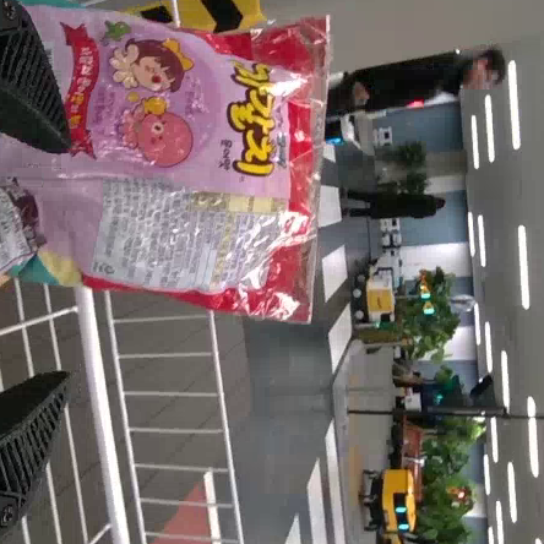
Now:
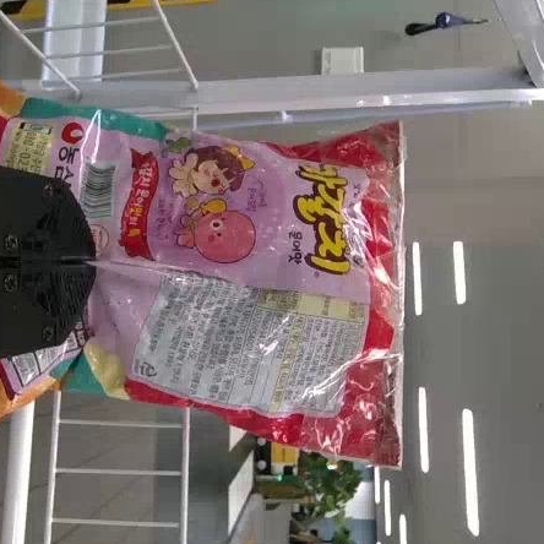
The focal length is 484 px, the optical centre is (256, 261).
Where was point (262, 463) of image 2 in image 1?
[360, 313]
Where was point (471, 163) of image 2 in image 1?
out of view
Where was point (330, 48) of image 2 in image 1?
out of view
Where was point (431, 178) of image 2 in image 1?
out of view
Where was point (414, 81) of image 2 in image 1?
out of view
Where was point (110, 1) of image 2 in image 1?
out of view
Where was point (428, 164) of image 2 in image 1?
out of view
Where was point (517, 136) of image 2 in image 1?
out of view
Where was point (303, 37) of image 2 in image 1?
out of view
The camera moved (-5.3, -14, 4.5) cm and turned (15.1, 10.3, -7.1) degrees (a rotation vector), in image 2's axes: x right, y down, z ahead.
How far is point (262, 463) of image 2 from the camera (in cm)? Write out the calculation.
In image 1: (360, 313)
Lens distortion: small
Without the rotation = (360, 313) rotated by (-15.1, -10.3, 7.1) degrees = (259, 454)
Parallax in y = 454 − 463 = -9 px, too small to triangulate
Depth ≈ 787.3 cm
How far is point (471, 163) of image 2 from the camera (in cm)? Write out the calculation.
In image 1: out of view, so can't triangulate
Depth ≈ 127.3 cm
